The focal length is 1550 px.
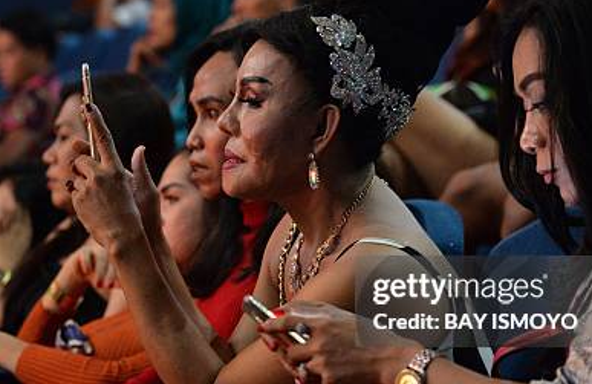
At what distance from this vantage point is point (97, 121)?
243 cm

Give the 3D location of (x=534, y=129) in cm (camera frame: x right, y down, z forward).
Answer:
(33, -9, 216)

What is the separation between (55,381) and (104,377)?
0.40 feet

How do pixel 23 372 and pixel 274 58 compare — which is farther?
pixel 23 372

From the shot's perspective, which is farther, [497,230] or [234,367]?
[497,230]

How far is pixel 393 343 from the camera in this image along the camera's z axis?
205 centimetres

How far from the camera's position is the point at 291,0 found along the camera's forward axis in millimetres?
5629

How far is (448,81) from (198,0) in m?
1.82

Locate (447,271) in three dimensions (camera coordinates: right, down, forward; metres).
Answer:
(0.23, 0.12, 2.40)

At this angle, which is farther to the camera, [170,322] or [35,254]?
[35,254]

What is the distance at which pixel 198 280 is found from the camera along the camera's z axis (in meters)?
3.05

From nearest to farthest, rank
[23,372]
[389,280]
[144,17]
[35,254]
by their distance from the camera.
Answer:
[389,280] < [23,372] < [35,254] < [144,17]

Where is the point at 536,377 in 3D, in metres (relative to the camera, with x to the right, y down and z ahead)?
(0.33, 0.26, 2.15)

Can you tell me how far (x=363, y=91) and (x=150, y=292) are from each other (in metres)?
0.46

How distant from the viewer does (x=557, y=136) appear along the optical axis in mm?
2098

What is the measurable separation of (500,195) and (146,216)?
3.89ft

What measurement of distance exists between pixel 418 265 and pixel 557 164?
1.03 ft

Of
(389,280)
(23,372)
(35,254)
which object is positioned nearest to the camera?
(389,280)

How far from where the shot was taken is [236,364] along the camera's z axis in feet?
7.68

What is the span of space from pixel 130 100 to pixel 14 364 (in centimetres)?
69

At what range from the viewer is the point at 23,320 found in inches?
150

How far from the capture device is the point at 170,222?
3172 mm

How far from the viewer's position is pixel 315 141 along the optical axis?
2.50m
